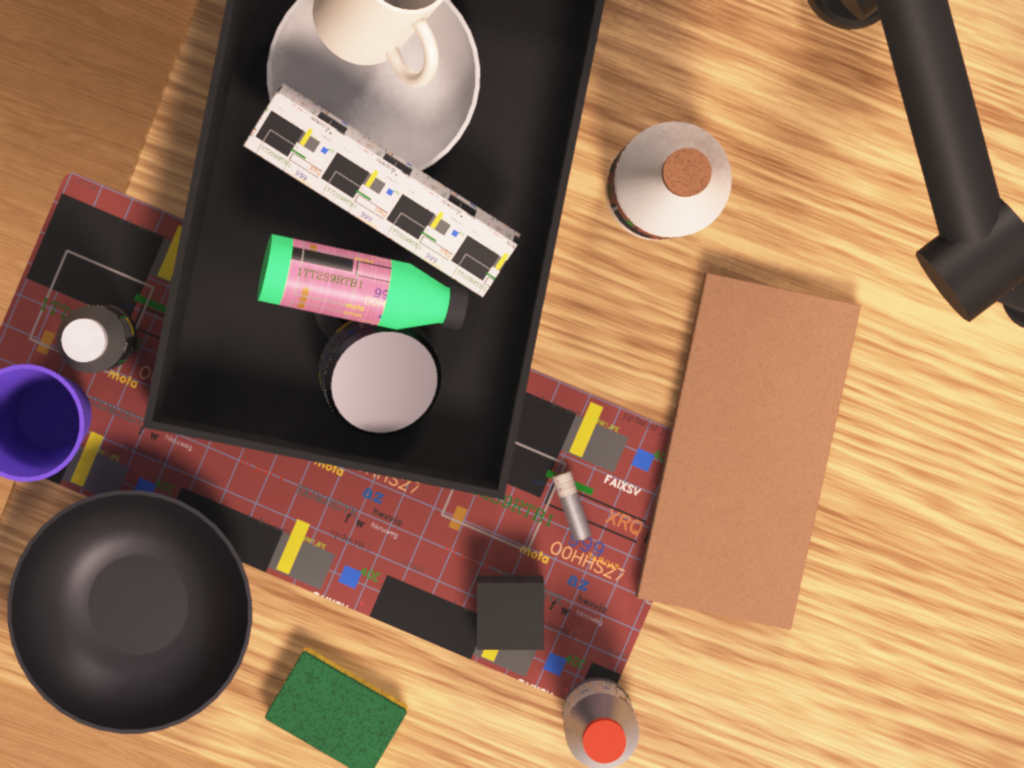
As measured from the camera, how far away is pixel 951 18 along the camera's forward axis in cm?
152.5

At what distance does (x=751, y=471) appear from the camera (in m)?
1.899

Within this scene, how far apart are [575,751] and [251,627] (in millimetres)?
249

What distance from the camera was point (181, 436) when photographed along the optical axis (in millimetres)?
1917

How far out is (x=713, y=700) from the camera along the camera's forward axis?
192.9cm

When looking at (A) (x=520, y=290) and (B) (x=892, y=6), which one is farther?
(A) (x=520, y=290)

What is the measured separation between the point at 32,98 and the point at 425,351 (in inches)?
40.60

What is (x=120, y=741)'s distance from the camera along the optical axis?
278.3 cm

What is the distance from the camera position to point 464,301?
6.037ft

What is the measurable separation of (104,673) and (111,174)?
0.957 m

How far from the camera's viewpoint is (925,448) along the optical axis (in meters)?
1.922

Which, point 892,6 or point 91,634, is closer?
point 892,6

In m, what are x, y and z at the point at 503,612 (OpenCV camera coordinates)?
(-0.006, 0.164, 1.876)

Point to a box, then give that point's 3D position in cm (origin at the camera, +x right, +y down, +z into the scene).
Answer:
(382, 190), at (-9.1, -13.6, 183.1)

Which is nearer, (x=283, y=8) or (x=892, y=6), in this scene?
(x=892, y=6)

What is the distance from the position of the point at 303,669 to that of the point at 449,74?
0.445 meters

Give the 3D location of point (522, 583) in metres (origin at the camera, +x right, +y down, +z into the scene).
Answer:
(0.008, 0.143, 1.875)

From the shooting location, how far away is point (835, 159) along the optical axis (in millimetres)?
1913
